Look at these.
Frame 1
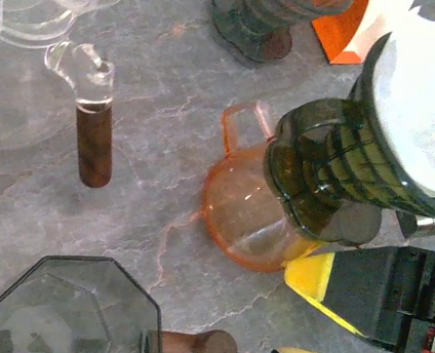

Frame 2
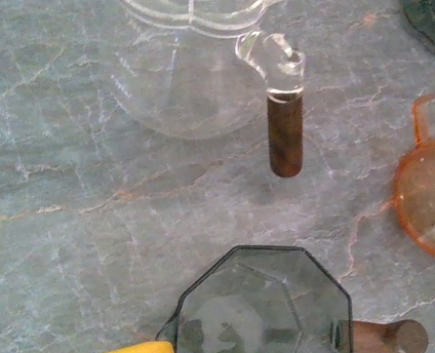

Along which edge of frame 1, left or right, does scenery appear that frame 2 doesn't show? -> right
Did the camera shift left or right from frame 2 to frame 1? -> right
